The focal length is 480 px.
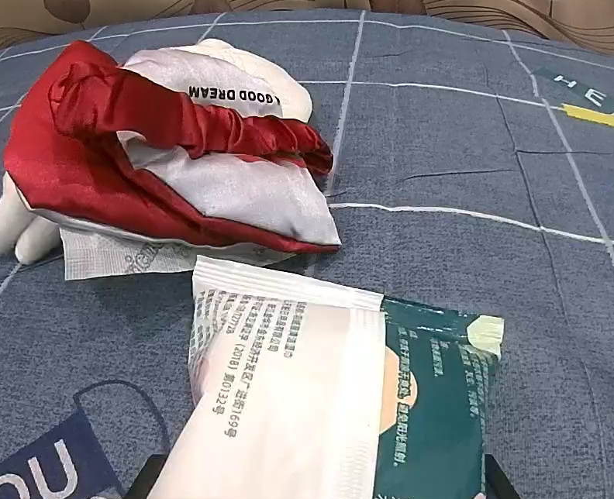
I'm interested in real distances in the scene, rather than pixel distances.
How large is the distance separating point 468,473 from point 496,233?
0.114 m

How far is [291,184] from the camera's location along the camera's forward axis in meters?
0.160

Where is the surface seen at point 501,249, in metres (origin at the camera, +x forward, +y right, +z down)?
(0.172, 0.073, -0.002)

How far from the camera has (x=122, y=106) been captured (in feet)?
0.389

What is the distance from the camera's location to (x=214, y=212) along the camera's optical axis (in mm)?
137

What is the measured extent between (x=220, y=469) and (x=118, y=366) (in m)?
0.075

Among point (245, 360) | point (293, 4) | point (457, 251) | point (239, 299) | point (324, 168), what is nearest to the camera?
point (245, 360)

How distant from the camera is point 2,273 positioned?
0.175m

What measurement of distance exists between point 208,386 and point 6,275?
13.4 centimetres

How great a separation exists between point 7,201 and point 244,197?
104 mm

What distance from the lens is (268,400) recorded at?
92mm

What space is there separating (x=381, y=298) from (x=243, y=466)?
0.068 metres

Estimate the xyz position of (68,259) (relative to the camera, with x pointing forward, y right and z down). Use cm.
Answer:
(12.6, -6.8, 0.0)

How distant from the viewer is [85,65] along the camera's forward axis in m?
0.119

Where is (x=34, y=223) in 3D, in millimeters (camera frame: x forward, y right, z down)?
(171, -109, -15)

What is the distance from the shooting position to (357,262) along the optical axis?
16.8 cm

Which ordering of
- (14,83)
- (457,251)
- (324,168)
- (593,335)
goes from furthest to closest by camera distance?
(14,83)
(324,168)
(457,251)
(593,335)

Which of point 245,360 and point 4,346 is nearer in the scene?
point 245,360

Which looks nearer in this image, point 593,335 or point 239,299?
point 239,299

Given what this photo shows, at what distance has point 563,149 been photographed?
0.227 m

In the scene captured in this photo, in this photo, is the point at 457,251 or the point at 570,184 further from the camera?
the point at 570,184

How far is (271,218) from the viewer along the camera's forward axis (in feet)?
0.486

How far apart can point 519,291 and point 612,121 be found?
0.189m
